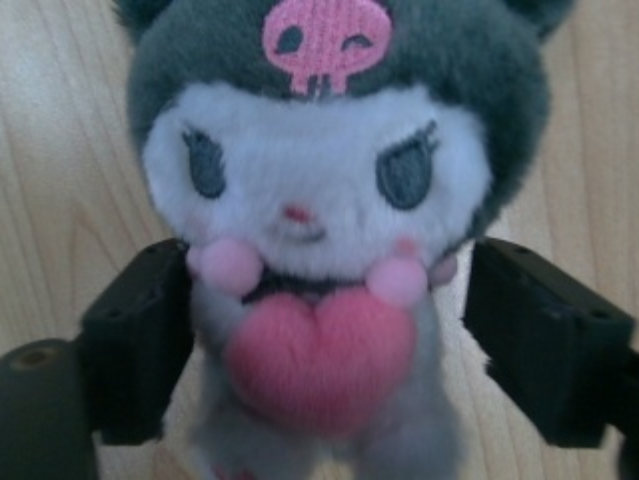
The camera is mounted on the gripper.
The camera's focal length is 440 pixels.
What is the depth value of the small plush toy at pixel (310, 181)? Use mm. around 67 mm
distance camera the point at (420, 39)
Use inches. around 2.5 in
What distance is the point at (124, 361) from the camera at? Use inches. around 2.5 in
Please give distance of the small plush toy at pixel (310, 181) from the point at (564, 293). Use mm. around 46 mm
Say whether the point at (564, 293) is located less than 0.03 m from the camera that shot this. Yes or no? no
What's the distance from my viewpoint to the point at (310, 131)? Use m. around 0.065 m
